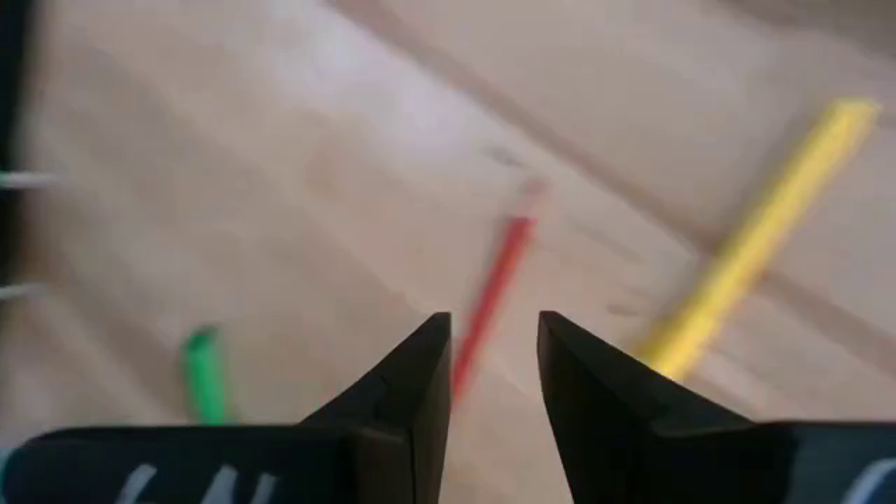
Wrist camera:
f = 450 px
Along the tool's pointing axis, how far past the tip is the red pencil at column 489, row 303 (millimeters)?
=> ~74 millimeters.
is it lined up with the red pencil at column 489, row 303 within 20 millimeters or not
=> No.
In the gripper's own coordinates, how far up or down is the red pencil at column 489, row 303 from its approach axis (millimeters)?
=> Down by 31 millimeters.
